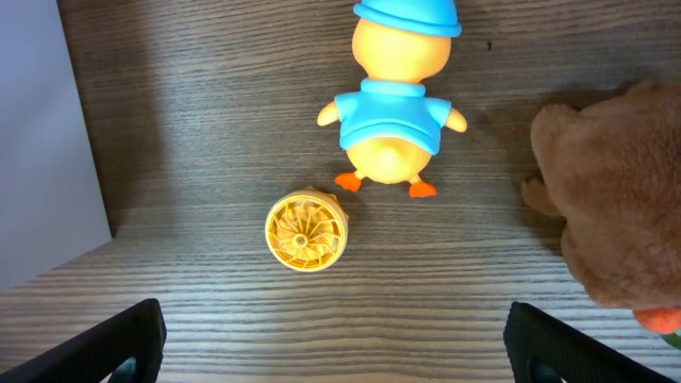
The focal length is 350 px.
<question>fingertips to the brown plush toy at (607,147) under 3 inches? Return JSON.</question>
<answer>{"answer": false}</answer>
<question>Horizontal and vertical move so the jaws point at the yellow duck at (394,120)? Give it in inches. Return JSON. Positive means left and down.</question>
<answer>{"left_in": -1.1, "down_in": -1.2}</answer>
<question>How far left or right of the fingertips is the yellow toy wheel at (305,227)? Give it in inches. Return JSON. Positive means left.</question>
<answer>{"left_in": 0.8}</answer>
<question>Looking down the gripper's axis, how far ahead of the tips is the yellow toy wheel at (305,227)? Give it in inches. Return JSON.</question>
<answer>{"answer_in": 4.4}</answer>
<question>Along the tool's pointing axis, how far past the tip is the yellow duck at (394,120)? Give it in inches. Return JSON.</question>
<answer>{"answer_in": 3.8}</answer>
